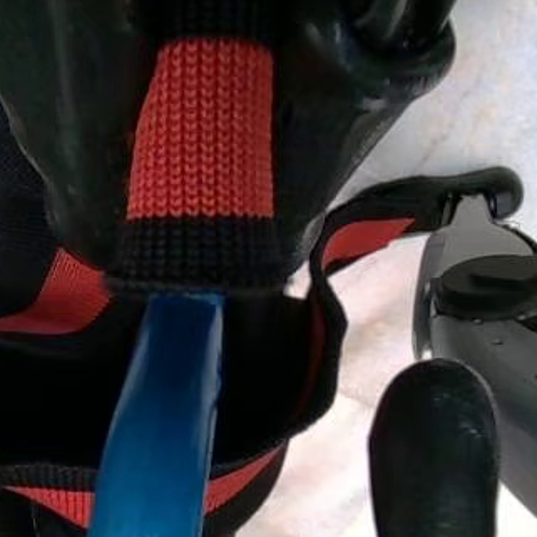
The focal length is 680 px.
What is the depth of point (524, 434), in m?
0.326
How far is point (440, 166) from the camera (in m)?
0.722
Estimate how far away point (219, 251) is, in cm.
5.7
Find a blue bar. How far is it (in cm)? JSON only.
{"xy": [146, 524], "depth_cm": 6.5}
